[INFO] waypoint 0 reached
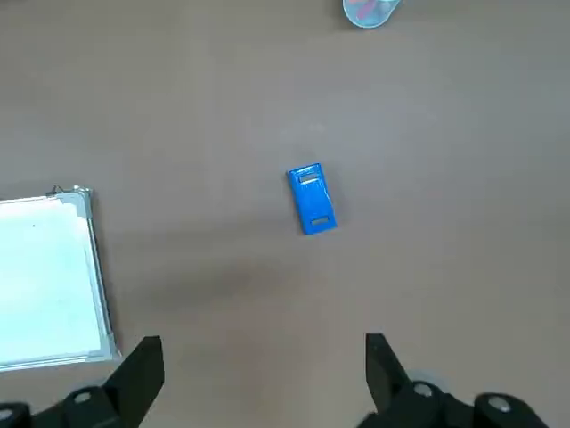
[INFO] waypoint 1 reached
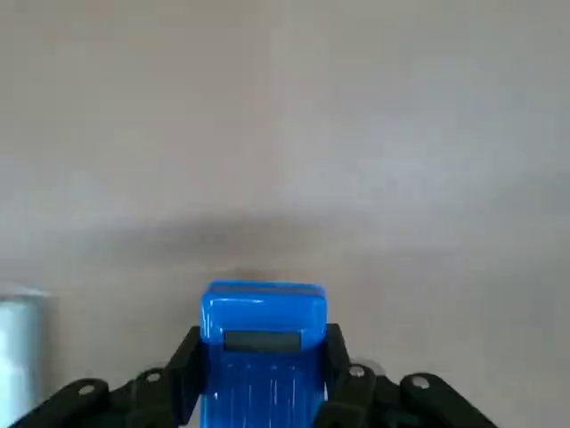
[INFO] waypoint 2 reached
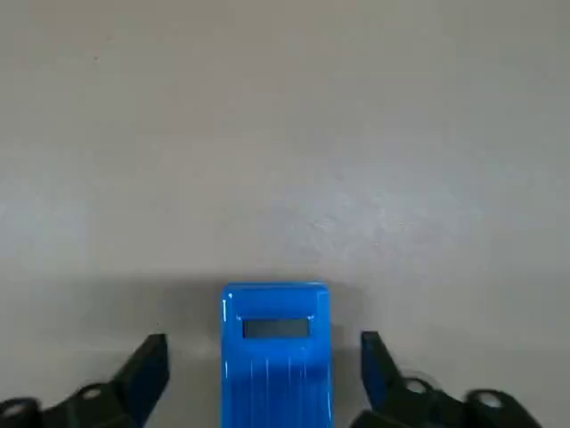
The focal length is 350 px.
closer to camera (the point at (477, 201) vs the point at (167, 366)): the point at (167, 366)
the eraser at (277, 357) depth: 15 centimetres
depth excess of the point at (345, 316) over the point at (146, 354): 6 centimetres
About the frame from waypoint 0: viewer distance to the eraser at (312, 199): 55 centimetres
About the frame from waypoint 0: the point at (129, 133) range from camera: 57 centimetres
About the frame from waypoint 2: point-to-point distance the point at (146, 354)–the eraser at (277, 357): 6 centimetres
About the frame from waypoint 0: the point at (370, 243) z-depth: 59 centimetres
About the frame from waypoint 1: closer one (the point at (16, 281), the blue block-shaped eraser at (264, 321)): the blue block-shaped eraser at (264, 321)
